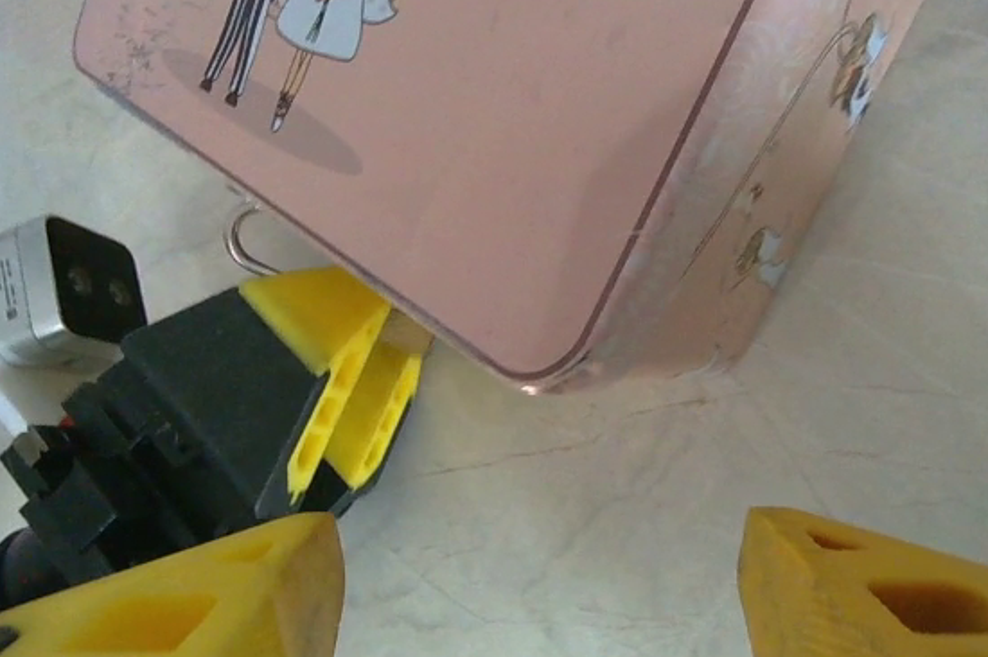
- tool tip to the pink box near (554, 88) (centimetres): 8
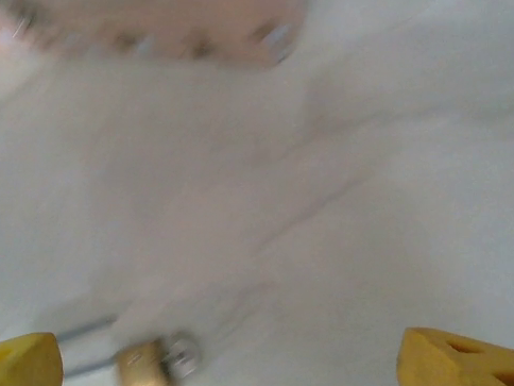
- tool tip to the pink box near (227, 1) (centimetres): 13
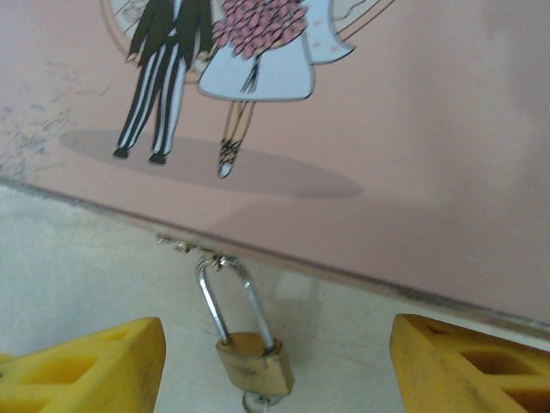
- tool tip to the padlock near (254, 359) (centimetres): 6
